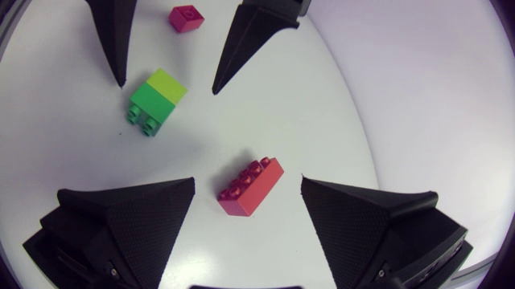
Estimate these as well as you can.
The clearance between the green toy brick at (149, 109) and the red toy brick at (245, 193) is 7 centimetres.
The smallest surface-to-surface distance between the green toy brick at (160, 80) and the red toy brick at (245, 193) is 8 centimetres.
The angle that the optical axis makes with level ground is 45 deg.
